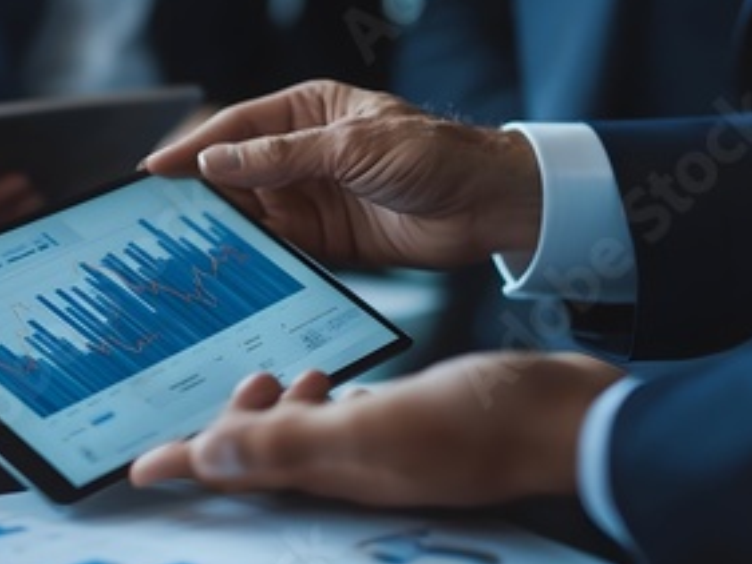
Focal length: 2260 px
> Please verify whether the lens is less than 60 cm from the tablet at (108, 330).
Nope.
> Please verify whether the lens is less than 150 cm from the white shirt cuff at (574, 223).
Yep.
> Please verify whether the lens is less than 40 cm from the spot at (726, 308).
Nope.
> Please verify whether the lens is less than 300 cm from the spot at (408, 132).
Yep.
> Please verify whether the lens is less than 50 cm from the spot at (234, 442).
Nope.
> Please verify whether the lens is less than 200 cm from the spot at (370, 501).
Yep.
